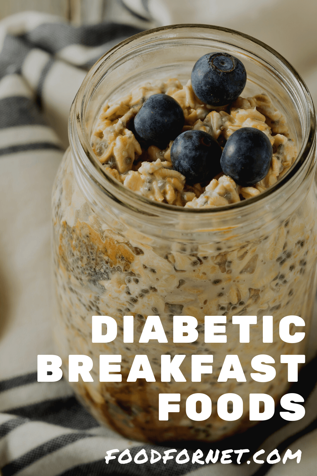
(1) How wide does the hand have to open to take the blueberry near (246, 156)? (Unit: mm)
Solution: 16
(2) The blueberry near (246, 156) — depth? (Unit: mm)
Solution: 202
